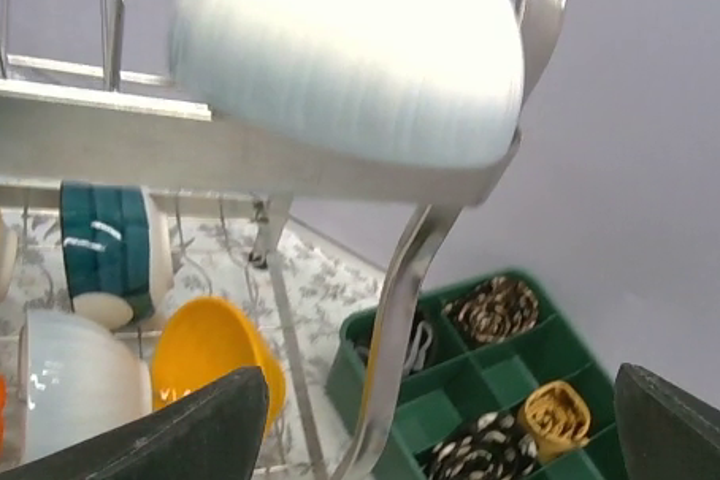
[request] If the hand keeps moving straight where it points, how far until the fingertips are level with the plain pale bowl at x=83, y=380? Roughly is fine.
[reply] roughly 10 cm
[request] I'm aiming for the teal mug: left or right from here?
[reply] left
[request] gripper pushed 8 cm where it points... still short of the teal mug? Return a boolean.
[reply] true
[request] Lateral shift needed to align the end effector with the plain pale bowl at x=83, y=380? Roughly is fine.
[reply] 20 cm left
